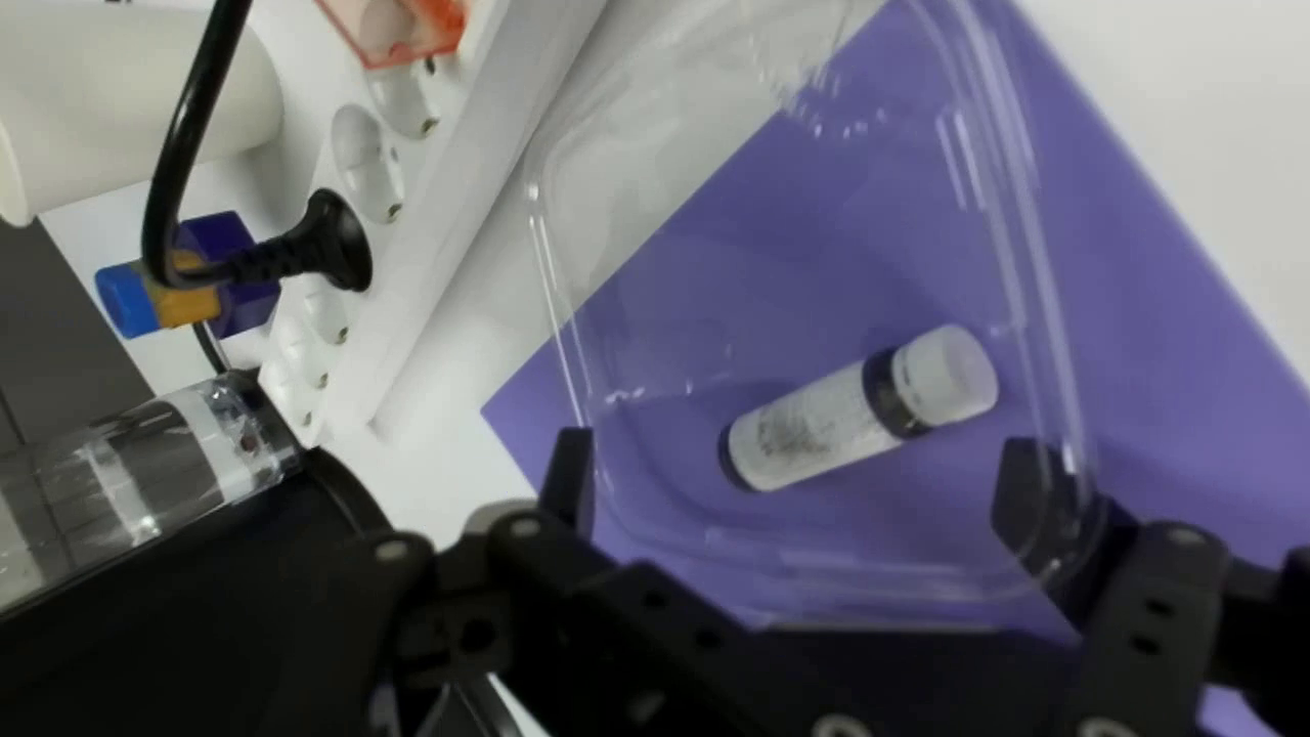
The lid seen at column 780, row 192 stays put; if you carried the white power strip there, would you move it right or left across the image?
A) right
B) left
A
Which direction, right or left, would a robot push the white power strip to get it to the bottle cap seen at column 944, row 375?
A) left
B) right
B
Is the bottle cap seen at column 944, row 375 farther from the camera than the black plug? Select farther if so, closer if not.
A) farther
B) closer
B
To reach the lid, which way would the black plug need to slide across the image, right or left?
A) right
B) left
A
With an aperture of 0.4 inches, is the gripper too narrow for the bottle cap seen at column 944, row 375?
A) Yes
B) No
A
With the black plug as the fixed target, is the white power strip moved down or up in the image?
A) down
B) up
A
